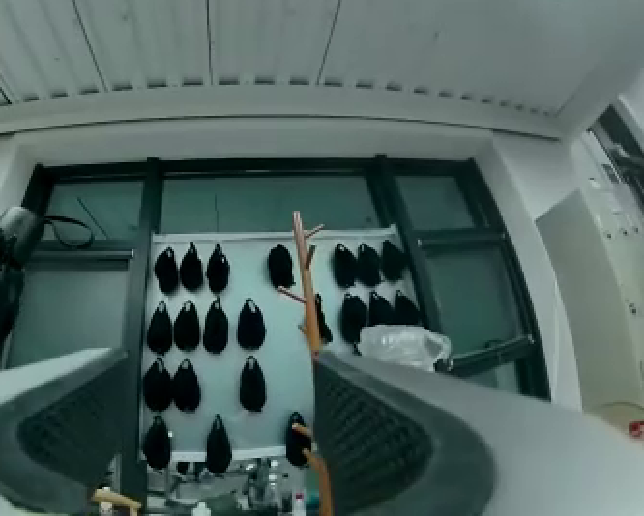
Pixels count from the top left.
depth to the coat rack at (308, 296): 3.0 feet
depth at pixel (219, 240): 5.5 feet
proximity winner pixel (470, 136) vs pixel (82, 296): pixel (82, 296)
